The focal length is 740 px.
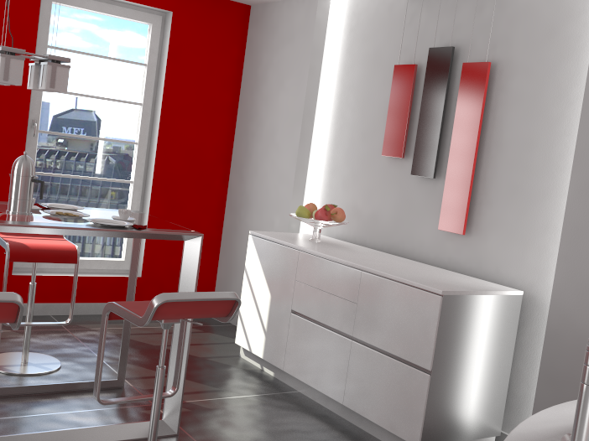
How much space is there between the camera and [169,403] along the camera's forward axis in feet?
12.0

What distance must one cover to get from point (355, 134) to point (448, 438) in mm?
2289

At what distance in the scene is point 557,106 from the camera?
12.8ft

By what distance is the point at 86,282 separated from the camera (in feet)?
18.7

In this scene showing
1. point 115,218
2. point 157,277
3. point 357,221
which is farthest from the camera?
point 157,277

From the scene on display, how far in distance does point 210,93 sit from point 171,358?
115 inches

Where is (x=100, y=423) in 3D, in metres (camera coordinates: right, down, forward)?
(-0.95, 1.00, 3.66)

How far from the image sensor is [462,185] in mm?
4339

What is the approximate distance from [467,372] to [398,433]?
1.53 feet

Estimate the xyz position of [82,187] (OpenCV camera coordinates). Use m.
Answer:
(-1.62, -0.25, 5.69)

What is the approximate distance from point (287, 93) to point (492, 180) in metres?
1.96

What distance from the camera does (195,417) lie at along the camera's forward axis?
3910 mm

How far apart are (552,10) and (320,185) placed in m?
2.17

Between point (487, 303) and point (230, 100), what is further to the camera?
point (230, 100)

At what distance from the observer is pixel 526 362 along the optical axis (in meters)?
3.99

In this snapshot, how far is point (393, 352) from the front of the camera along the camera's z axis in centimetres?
384

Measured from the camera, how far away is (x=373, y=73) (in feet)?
16.9

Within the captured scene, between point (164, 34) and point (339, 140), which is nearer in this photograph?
point (339, 140)

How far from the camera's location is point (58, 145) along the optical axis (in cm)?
553

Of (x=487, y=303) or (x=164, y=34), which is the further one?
(x=164, y=34)

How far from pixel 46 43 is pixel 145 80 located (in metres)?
0.80

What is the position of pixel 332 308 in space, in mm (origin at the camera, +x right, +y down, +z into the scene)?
(218, 506, 4266)

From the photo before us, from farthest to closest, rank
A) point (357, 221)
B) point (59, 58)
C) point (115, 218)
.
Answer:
point (357, 221), point (115, 218), point (59, 58)
